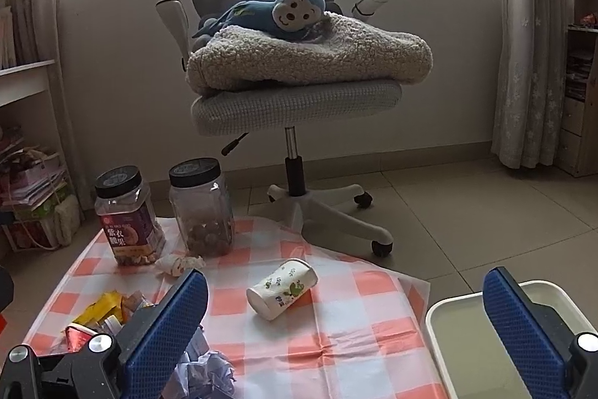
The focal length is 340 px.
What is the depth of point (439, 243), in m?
1.021
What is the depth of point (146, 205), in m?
0.537
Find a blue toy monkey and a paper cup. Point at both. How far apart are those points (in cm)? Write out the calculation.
Blue toy monkey: pixel (287, 17), depth ≈ 66.4 cm
Paper cup: pixel (293, 279), depth ≈ 43.1 cm
Offset across the image ≈ 47.9 cm
Depth offset = 66.4 - 43.1 = 23.3 cm
Straight-line distance = √(offset across the image² + depth offset²) = √(47.9² + 23.3²) = 53.3 cm
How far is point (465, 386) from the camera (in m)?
0.440
